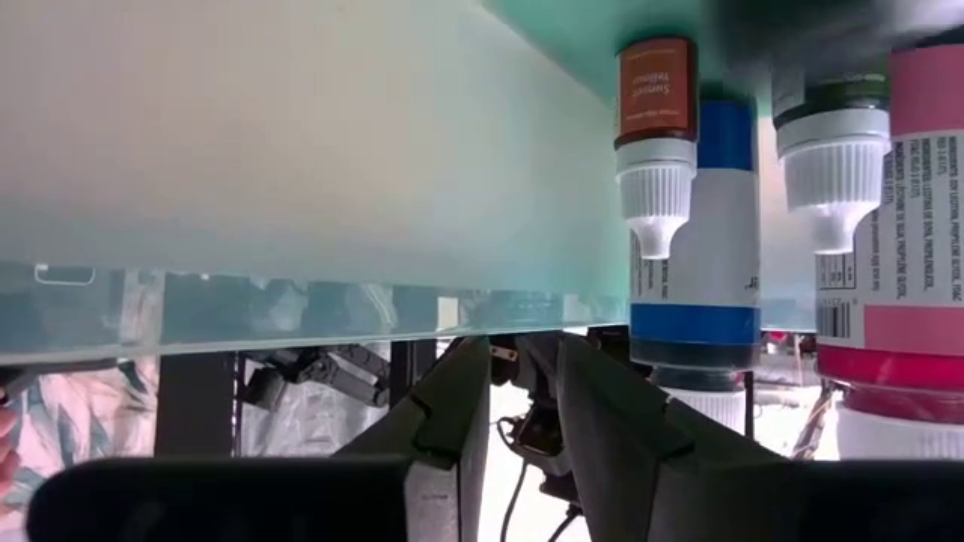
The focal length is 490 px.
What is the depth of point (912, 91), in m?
0.104
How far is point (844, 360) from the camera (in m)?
0.109
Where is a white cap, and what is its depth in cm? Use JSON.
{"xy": [835, 142], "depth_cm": 8.7}
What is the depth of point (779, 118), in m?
0.096
